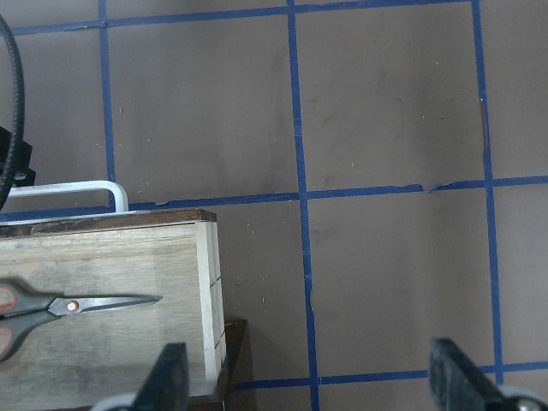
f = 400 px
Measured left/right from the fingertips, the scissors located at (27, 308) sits 21.6 centimeters to the left.
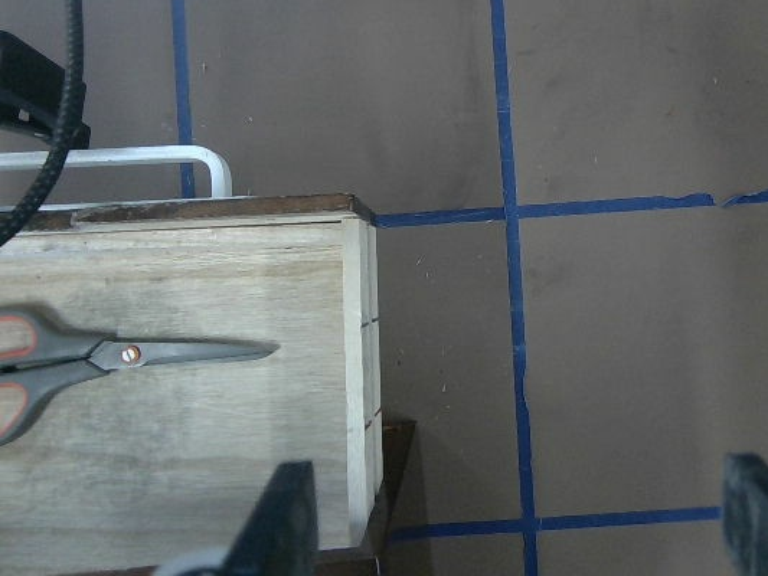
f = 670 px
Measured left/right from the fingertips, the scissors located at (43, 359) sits 25.6 centimeters to the left.
